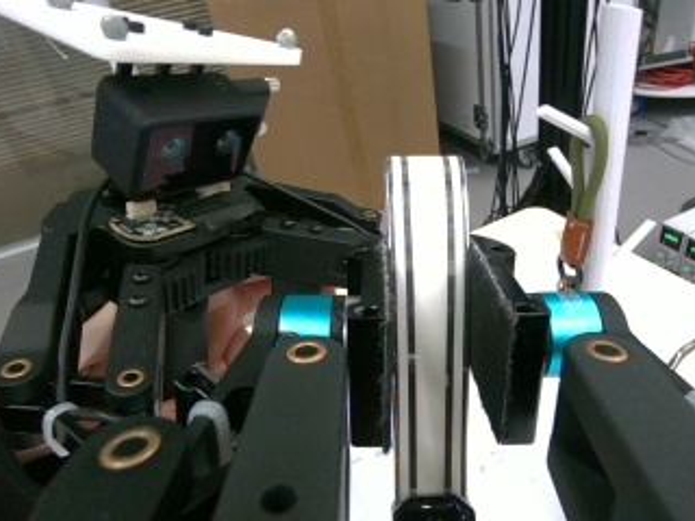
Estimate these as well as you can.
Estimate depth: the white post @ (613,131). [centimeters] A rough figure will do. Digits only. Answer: 27
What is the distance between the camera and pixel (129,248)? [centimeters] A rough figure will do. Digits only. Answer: 15
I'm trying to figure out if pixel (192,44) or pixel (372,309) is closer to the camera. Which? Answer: pixel (372,309)
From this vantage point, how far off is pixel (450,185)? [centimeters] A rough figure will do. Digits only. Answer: 9
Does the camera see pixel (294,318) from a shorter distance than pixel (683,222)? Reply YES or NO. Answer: YES
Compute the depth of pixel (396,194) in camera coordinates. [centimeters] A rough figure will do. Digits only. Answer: 9
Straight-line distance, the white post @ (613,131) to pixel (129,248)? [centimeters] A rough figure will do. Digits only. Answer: 26
